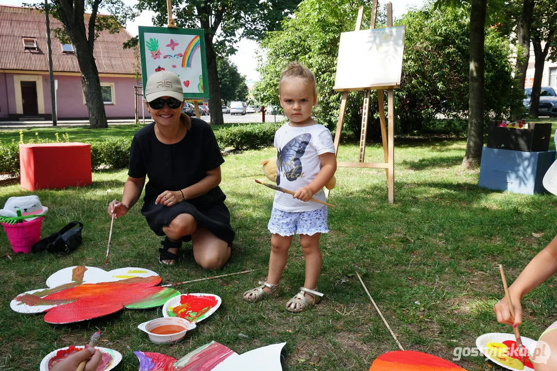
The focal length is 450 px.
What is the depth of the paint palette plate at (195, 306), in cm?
219.4
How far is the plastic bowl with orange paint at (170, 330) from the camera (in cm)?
200.4
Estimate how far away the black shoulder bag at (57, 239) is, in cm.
308.4
